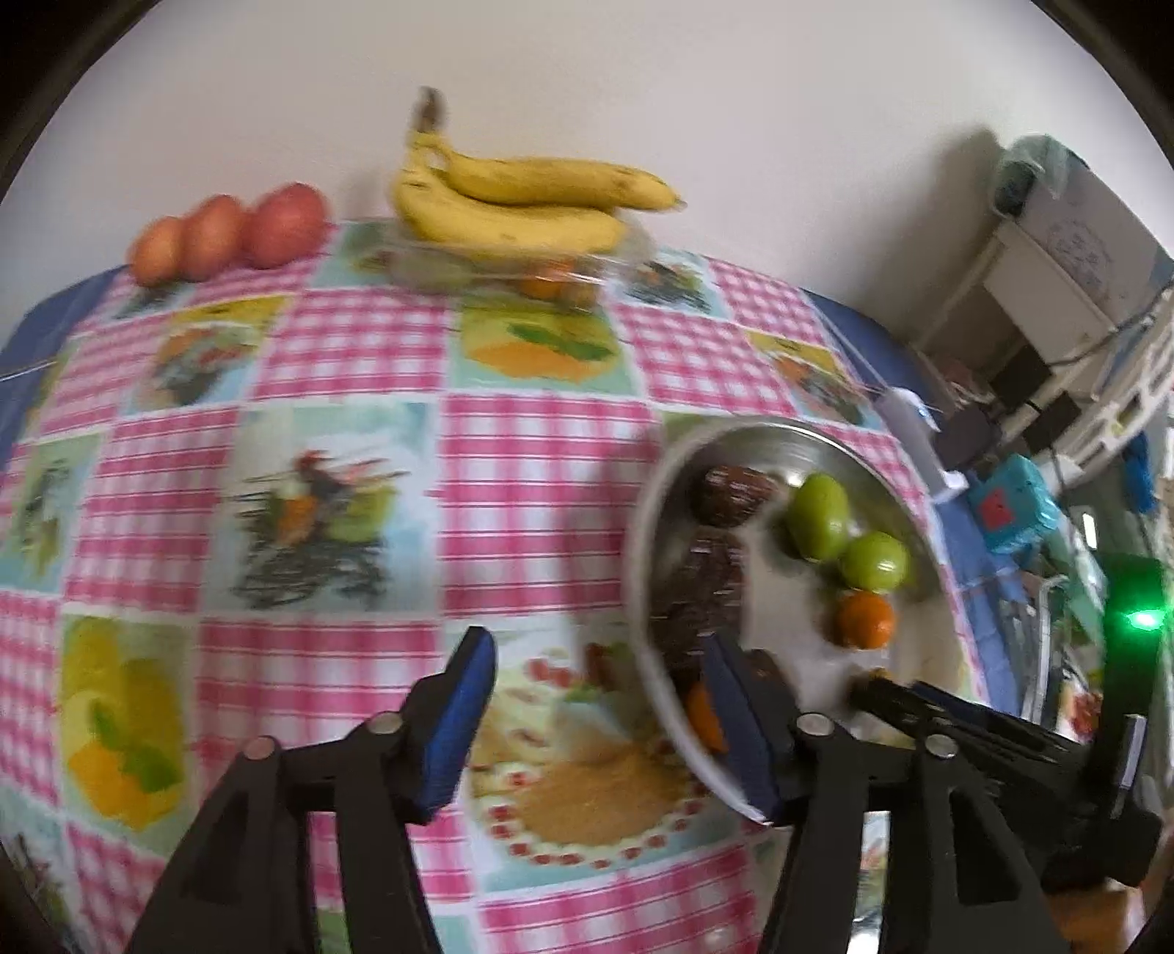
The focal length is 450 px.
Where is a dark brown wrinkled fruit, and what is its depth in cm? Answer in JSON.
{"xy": [727, 494], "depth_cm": 23.0}
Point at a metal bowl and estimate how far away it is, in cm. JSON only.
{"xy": [792, 594], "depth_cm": 24.4}
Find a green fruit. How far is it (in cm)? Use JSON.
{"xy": [874, 561], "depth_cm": 23.2}
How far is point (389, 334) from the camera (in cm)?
25.4
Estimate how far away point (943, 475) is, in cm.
32.2
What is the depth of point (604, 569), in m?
0.22
